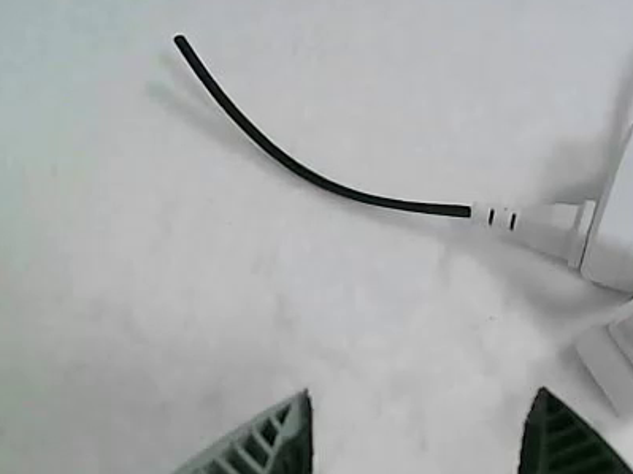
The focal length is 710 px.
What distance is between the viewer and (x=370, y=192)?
253 millimetres

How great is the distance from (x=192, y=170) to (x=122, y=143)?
3.0 cm

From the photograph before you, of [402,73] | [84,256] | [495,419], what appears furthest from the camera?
[402,73]

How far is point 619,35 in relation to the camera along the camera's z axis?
11.17 inches

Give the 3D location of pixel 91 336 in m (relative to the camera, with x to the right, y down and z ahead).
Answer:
(-0.072, 0.032, 0.231)

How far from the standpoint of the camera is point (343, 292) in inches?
9.19

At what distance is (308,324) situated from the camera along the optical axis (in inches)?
9.00

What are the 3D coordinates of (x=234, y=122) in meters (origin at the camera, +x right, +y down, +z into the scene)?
(-0.031, -0.042, 0.272)

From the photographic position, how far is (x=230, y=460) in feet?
0.35

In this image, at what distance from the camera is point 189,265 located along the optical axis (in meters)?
0.24

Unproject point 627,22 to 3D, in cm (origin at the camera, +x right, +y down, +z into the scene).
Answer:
(12.4, -8.5, 28.7)

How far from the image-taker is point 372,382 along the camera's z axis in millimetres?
217

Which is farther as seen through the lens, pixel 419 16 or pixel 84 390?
pixel 419 16

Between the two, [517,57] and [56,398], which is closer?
[56,398]

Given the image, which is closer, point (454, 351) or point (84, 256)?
point (454, 351)

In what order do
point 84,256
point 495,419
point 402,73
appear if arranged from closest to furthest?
point 495,419 < point 84,256 < point 402,73

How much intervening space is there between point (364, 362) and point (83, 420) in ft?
0.28

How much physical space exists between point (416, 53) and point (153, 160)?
0.360 ft

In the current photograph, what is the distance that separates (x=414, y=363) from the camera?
22.0 centimetres

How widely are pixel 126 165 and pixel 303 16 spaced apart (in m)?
0.10

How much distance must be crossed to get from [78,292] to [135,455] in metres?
0.06

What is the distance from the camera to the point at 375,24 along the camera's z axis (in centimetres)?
29.4

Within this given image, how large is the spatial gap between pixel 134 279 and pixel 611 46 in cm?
20.1
